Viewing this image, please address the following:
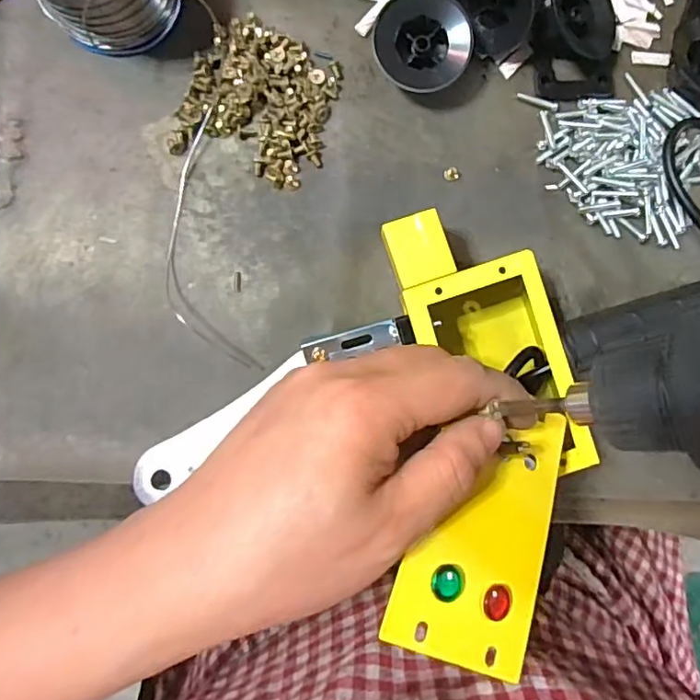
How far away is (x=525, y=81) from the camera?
0.910 feet

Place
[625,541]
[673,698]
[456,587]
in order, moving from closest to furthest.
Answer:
[456,587] → [673,698] → [625,541]

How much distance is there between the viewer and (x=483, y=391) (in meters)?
0.191

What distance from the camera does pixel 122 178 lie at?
284 millimetres

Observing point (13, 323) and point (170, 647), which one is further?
point (13, 323)

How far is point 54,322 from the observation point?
0.931 ft

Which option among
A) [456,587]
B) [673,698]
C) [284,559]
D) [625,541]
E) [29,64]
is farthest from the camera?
[625,541]

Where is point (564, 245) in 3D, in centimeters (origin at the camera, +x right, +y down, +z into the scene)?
(11.5, -5.7, 28.1)

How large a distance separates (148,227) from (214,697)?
20.5cm

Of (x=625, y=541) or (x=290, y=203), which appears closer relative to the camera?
(x=290, y=203)

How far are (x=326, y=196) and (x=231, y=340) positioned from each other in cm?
8.6

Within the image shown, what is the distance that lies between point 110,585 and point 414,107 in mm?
241

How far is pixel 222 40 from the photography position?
277 millimetres

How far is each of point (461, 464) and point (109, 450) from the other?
7.04 inches

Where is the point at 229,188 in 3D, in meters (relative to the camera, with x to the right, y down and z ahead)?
(-0.059, -0.085, 0.283)

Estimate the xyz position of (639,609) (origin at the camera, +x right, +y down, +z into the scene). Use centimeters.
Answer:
(19.5, 16.8, 38.2)

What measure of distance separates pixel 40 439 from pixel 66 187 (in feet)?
0.397

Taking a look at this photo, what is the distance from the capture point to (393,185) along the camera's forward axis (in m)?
0.283

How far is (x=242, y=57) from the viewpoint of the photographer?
27.4 centimetres

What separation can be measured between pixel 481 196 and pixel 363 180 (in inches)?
2.46

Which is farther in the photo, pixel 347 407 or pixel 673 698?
pixel 673 698

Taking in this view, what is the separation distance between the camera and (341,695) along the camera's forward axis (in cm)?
20.9

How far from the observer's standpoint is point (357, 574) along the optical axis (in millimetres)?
178
